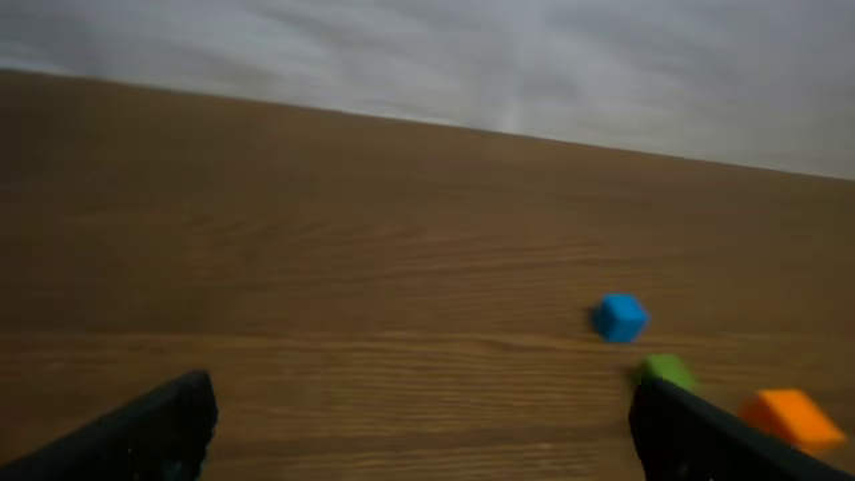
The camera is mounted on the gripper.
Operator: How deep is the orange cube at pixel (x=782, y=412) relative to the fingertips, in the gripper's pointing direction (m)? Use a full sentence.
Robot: The forward distance from the fingertips along the gripper's axis to the orange cube at pixel (x=782, y=412) is 0.094 m.
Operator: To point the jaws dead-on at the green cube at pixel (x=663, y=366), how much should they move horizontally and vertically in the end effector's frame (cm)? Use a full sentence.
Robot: The alignment correction needed for the green cube at pixel (x=663, y=366) in the end effector's frame is 15.6 cm right and 13.1 cm down.
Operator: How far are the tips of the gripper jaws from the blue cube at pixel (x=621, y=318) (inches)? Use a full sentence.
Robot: Measured at the fingertips, my distance to the blue cube at pixel (x=621, y=318) is 10.8 in.
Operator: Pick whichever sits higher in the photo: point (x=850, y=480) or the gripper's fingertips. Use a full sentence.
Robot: The gripper's fingertips are higher in the photo.
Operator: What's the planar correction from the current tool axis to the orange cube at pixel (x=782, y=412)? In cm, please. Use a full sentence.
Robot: In gripper coordinates, pointing the fingers straight at the orange cube at pixel (x=782, y=412) calls for a shift of 17.6 cm right and 9.7 cm down.
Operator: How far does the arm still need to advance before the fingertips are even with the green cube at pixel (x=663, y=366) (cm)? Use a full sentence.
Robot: Along the gripper's pointing direction, the green cube at pixel (x=663, y=366) lies ahead of the fingertips by 16.2 cm.
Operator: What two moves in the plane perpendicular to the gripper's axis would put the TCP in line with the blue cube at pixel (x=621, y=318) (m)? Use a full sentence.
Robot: Aligning the claw with the blue cube at pixel (x=621, y=318) in the gripper frame takes 0.140 m right and 0.122 m down.
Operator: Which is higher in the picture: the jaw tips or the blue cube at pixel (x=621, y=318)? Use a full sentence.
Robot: In the picture, the blue cube at pixel (x=621, y=318) appears higher than the jaw tips.
